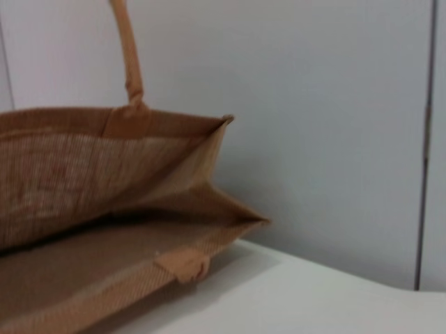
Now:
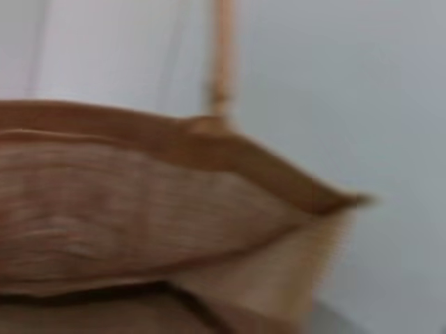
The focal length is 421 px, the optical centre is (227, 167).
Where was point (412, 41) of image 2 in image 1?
out of view
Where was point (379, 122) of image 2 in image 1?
[298, 49]
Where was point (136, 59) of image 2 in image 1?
[92, 71]
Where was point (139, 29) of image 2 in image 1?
[88, 45]
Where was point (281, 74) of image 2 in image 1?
[215, 40]
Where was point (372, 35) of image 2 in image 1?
out of view
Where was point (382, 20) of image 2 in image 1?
out of view
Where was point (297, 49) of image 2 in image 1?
[221, 16]
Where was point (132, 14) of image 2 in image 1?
[78, 34]
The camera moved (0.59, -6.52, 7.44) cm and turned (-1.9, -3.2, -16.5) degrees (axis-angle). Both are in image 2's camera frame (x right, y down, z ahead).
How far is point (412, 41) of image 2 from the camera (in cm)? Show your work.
In image 1: out of view, so can't triangulate
Estimated depth ≈ 30.6 cm
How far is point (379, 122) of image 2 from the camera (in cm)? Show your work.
In image 1: (298, 49)
Lens distortion: small
With the camera's turn undone = (298, 49) rotated by (1.9, 3.2, 16.5) degrees = (356, 61)
Parallax in y = 61 - 122 = -61 px
Pixels from centre = 61 - 167 = -106 px
Depth = (focal length * move down - pixels from centre * move ahead) / parallax = (421 * (-6.52) - (-106) * 7.44) / (-61) = (-2744.92 - (-788.64)) / (-61) = -1956.28 / (-61) = 32.1 cm
